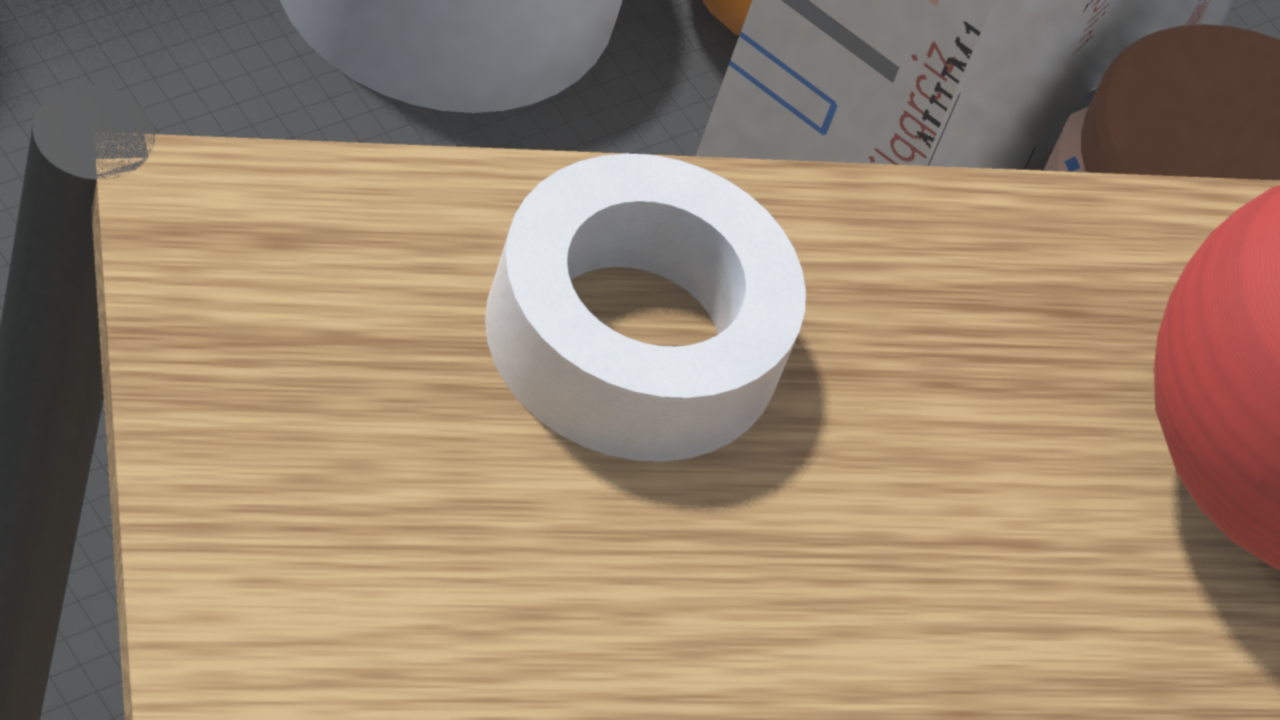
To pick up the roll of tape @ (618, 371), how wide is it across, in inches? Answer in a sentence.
It's about 2.1 in across.
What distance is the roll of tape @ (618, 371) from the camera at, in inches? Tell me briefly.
26.8 in or so.
